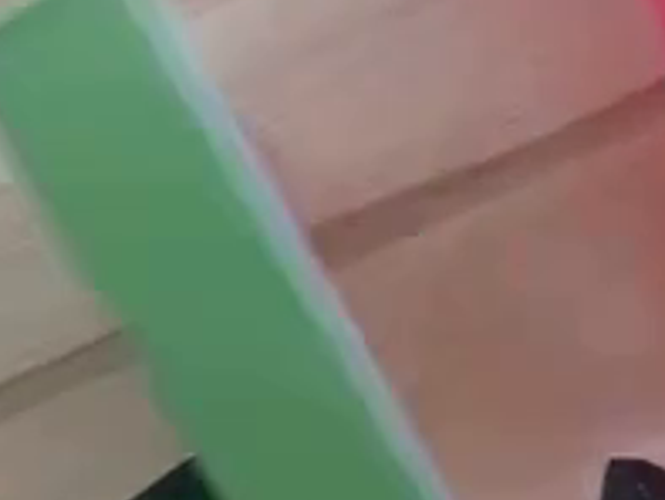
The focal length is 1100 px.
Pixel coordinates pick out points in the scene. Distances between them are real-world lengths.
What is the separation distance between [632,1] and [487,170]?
0.034 metres

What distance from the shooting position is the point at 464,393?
6.67 inches

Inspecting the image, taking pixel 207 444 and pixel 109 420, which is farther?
pixel 109 420

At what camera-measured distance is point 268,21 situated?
0.557 ft

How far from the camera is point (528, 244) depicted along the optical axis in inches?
6.67

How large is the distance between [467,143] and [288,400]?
92mm

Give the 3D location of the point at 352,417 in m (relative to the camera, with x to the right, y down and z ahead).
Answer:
(0.002, 0.013, 0.085)

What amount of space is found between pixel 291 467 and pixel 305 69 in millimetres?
96

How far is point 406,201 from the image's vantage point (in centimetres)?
16.9

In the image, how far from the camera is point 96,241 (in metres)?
0.086

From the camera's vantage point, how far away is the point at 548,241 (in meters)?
0.169

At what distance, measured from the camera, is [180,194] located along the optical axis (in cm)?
8.5

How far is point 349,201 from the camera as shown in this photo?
170 millimetres

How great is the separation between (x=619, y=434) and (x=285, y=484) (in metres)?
0.097

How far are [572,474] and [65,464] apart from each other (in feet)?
0.260

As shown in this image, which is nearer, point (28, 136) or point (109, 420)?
point (28, 136)

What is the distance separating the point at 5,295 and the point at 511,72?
8.5 cm

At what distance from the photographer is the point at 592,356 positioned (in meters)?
0.169

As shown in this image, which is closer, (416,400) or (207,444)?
(207,444)

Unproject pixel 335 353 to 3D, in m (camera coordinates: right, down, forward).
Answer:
(0.000, 0.008, 0.085)

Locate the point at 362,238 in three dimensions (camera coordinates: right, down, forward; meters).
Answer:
(0.005, -0.002, 0.169)
